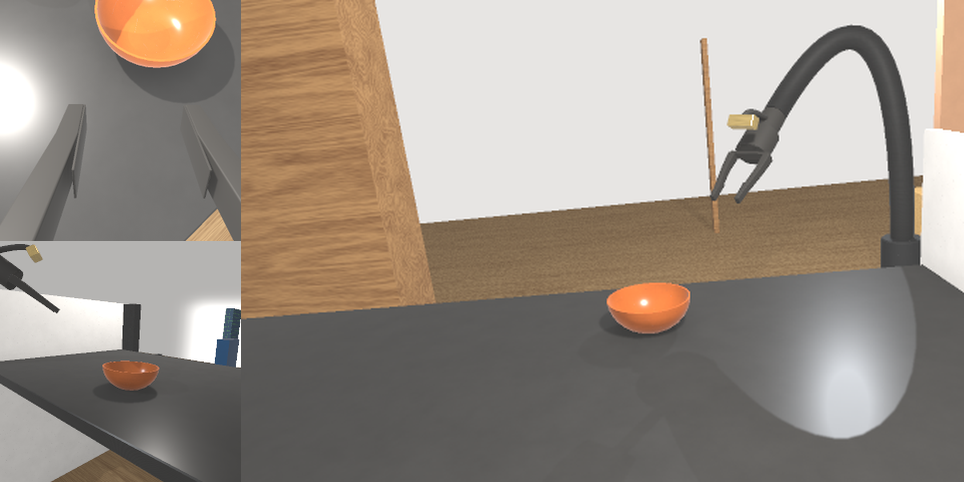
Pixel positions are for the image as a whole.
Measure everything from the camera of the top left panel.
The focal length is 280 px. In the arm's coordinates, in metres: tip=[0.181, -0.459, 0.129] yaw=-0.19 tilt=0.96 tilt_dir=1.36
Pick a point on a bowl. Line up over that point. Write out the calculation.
Bowl: pixel (154, 17)
Going straight down, the gripper lands at: (116, 180)
Gap right in the picture ≈ 0.055 m
Gap up in the picture ≈ 0.237 m
Picture right, in the arm's axes = (cos(yaw), sin(yaw)) = (cos(-0.19), sin(-0.19)) = (0.982, -0.189)
Picture up, in the arm's axes = (-sin(yaw), cos(yaw)) = (0.189, 0.982)
Move = gap right × picture right + gap up × picture up = 0.055 × (0.982, -0.189) + 0.237 × (0.189, 0.982) = (0.099, 0.222) m
Target = tip + move = (0.181, -0.459) + (0.099, 0.222) = (0.280, -0.237) m
Length of the move = √(0.099² + 0.222²) = 0.243 m
Lined up already (within 0.02 m)? 0.243 ≥ 0.02, so no
